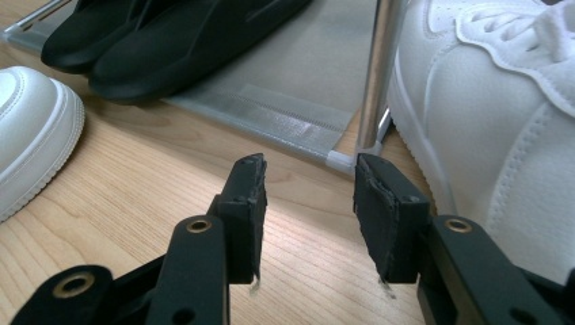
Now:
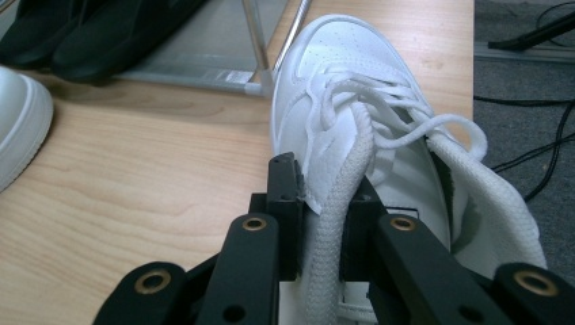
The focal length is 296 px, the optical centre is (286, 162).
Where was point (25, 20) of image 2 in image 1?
[83, 15]
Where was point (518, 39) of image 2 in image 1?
out of view
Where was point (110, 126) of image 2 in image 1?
[141, 165]
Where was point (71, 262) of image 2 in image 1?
out of view
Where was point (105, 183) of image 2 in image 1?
[114, 251]
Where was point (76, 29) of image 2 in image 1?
[132, 33]
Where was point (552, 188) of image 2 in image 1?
out of view
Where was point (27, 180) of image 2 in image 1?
[28, 217]
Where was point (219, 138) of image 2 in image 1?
[276, 225]
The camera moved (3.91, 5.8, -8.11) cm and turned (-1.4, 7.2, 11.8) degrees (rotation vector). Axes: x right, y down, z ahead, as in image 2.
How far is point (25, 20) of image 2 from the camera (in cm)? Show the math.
Same point in image 1: (83, 15)
Lens distortion: small
Without the rotation = (83, 15) rotated by (1.4, -7.2, -11.8) degrees = (-11, 43)
Parallax in x = -11 - 25 = -36 px
Pixels from centre = -11 - 286 = -297 px
Depth = (focal length * move right - pixels from centre * move ahead) / parallax = (296 * 3.91 - (-297) * (-8.11)) / (-36) = (1157.36 - 2408.67) / (-36) = -1251.31 / (-36) = 34.8 cm
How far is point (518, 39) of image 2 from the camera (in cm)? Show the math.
Same point in image 1: out of view, so can't triangulate
Depth ~ 106.4 cm
